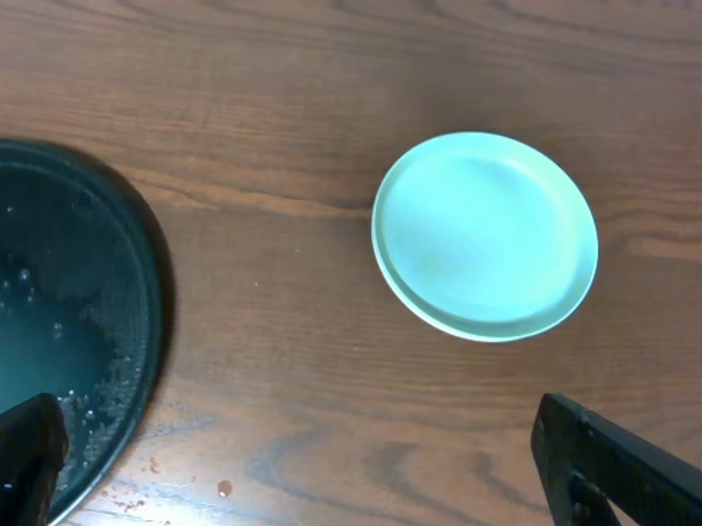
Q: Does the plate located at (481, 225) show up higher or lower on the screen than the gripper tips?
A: higher
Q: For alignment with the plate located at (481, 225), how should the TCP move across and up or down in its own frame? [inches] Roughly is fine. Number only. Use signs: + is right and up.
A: (7, -3)
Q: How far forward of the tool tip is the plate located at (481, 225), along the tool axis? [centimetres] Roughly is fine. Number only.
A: 32
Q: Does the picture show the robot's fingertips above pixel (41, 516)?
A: yes
